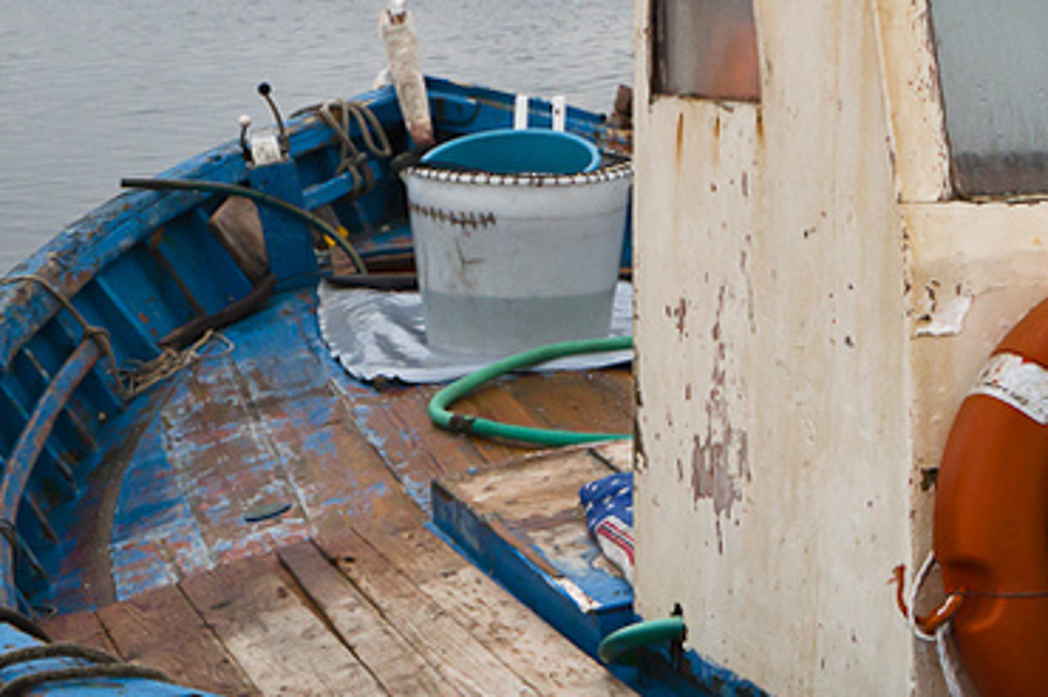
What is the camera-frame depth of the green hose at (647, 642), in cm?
471.1
